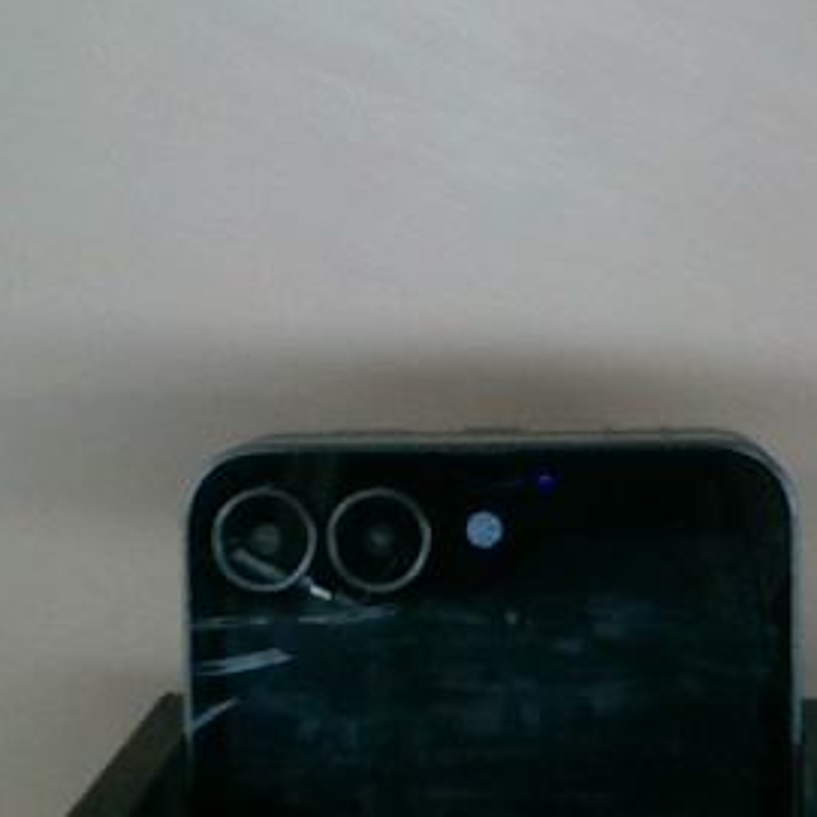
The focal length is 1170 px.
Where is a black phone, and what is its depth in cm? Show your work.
Location: (492, 661)
Edge pixels: (188, 722), (797, 722)
Apparent span = 797 - 188 = 609 px
True span ≈ 7.3 cm
Depth = focal length × true span / apparent span = 1170 × 7.3 / 609 = 14.0 cm
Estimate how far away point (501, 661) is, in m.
0.139
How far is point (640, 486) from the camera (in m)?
0.140
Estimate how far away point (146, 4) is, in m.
0.201
